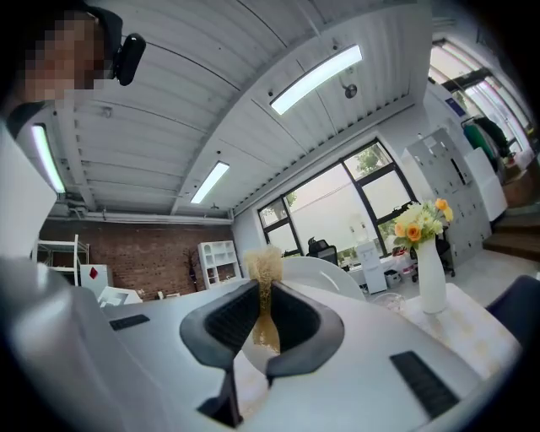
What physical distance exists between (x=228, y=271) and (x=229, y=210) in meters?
1.879

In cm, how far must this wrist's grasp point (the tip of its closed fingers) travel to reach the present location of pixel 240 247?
395.3

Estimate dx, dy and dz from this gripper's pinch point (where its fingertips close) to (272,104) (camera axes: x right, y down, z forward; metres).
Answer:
(0.064, -1.252, 0.958)

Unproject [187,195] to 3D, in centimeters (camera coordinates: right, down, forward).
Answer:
(-180.9, -53.7, 262.3)

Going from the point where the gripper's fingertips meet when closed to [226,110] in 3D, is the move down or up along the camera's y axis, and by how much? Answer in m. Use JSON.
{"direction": "up", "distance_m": 1.381}

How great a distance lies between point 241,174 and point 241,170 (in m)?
0.137

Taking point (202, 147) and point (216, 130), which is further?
point (202, 147)

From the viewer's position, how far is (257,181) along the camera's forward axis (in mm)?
3050

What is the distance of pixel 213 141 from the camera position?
1524mm

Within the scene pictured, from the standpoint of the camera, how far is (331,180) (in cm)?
253.9

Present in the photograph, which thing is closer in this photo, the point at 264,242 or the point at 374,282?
the point at 374,282

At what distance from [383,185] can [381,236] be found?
954mm

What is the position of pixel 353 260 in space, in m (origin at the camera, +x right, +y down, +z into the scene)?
(1.767, 0.843, 2.214)

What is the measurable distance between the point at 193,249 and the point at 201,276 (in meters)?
0.732

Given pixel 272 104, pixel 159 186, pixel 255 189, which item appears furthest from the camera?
pixel 255 189

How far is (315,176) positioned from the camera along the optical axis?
9.028 feet

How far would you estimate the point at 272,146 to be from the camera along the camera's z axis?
6.868ft

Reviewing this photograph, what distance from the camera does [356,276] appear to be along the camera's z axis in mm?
1808

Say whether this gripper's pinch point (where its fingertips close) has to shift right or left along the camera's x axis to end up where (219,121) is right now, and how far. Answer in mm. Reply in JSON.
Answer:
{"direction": "left", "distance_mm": 581}

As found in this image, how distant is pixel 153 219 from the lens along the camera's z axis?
7.938ft

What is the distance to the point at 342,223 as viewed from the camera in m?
2.385

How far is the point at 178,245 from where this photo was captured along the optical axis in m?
2.814

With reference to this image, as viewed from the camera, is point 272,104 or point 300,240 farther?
point 300,240

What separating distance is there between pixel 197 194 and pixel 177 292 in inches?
88.55

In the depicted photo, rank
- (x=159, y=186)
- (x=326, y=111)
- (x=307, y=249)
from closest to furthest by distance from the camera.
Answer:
1. (x=326, y=111)
2. (x=159, y=186)
3. (x=307, y=249)

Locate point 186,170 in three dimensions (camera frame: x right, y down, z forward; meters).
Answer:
(-1.467, -0.873, 2.011)

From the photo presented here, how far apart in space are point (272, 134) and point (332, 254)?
212.9 cm
